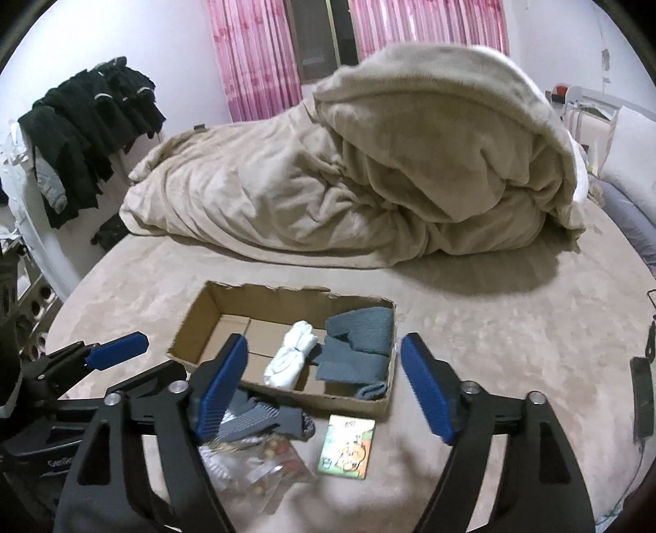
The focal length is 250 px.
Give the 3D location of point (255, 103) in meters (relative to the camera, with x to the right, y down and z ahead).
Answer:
(-0.766, -1.833, 2.296)

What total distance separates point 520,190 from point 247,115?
290.0cm

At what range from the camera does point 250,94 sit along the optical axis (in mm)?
2225

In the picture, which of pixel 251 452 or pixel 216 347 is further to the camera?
pixel 216 347

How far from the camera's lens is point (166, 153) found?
0.681m

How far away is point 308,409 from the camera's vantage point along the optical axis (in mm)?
251

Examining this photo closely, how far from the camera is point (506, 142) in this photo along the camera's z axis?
0.661 ft

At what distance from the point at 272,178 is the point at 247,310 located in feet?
0.684

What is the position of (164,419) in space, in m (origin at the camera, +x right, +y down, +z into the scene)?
(-0.049, 0.046, 0.055)

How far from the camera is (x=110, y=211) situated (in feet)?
4.437

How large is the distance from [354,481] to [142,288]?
53.6 centimetres

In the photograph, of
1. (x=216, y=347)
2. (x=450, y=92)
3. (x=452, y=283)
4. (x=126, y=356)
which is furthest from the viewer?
(x=452, y=283)

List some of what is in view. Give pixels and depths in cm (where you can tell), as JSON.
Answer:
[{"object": "black phone", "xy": [642, 394]}, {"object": "white sock roll", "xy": [293, 359], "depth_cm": 26.7}, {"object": "small picture card", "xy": [347, 447], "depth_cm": 19.6}, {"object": "rolled beige duvet", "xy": [369, 164], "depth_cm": 34.0}, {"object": "open cardboard box", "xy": [193, 324], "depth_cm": 29.6}]

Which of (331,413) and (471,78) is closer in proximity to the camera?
(471,78)

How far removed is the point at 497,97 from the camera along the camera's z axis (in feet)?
0.539

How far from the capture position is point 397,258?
0.405 m

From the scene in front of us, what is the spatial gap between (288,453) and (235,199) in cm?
42.0

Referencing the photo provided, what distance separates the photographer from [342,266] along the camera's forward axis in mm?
427
